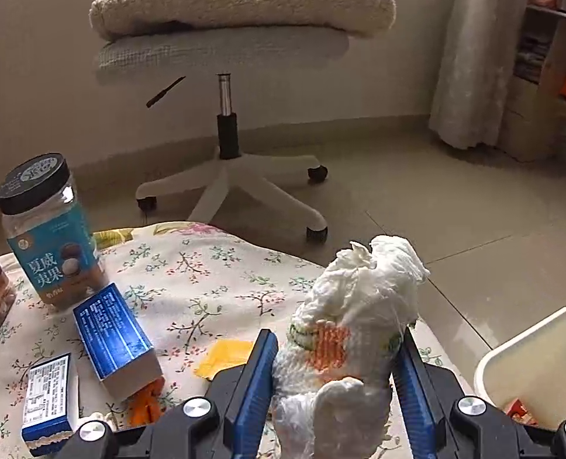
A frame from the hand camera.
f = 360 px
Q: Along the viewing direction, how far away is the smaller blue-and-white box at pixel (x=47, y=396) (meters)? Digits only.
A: 0.250
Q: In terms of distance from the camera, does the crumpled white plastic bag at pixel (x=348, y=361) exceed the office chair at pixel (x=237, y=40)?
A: No.
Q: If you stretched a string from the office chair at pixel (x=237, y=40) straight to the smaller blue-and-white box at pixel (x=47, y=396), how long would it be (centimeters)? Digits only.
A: 55.4
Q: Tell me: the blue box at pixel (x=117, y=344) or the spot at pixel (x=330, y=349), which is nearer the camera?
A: spot at pixel (x=330, y=349)
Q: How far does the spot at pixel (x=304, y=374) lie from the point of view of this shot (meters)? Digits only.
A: 0.102
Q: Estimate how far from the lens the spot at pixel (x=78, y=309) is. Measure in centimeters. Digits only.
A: 31.6
